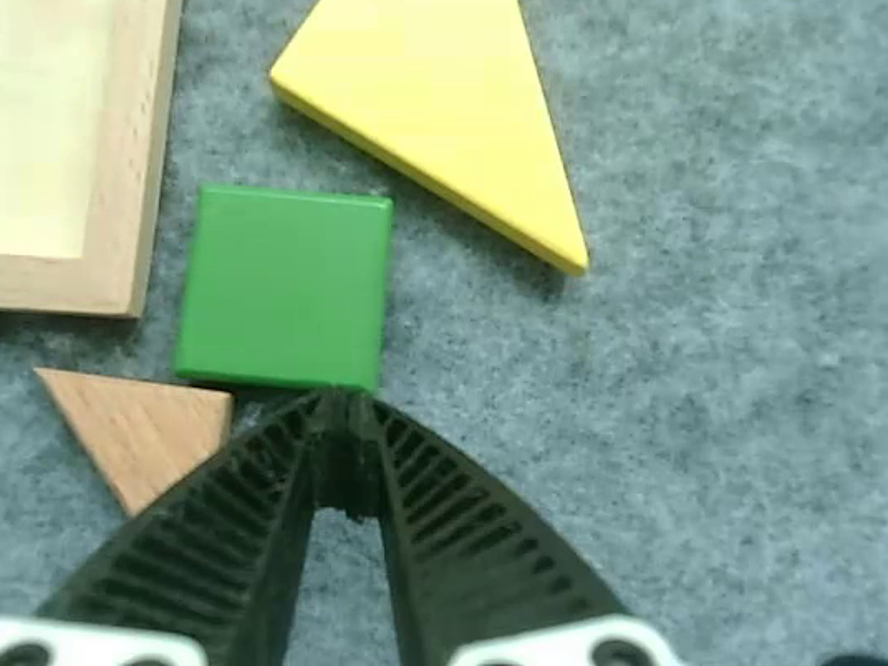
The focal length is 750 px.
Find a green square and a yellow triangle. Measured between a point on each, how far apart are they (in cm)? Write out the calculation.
Green square: pixel (284, 305), depth ≈ 13.0 cm
Yellow triangle: pixel (408, 60), depth ≈ 13.9 cm
Offset in the image plane ≈ 5.0 cm
Depth offset = 13.9 − 13.0 = 0.9 cm
Total distance = √(offset in the image plane² + depth offset²) = √(5.0² + 0.9²) = 5.1 cm
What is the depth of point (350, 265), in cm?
13.1
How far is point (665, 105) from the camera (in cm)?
14.8
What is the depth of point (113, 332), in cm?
14.0
